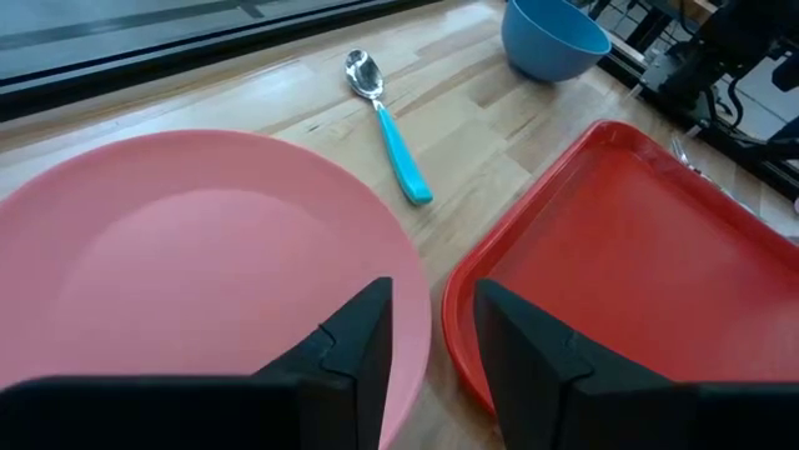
**Question:** How far is it, along the gripper's heading, from the fingertips to the pink plate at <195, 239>? (Unit: cm)
**Answer:** 14.5 centimetres

**Question:** fingers -> the spoon at <362, 70>: lateral, vertical, depth? (Unit: cm)
**Answer:** Left: 5.2 centimetres, up: 6.7 centimetres, forward: 34.3 centimetres

**Question:** Is the pink plate sitting left or right of the fingertips?
**Answer:** Left

